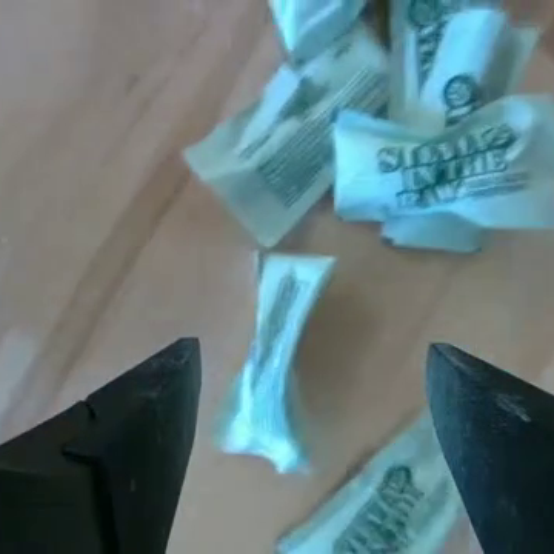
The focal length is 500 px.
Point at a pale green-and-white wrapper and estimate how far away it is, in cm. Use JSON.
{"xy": [257, 425], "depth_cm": 13.1}
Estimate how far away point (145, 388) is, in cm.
8.0
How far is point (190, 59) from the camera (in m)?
0.13
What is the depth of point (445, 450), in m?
0.10
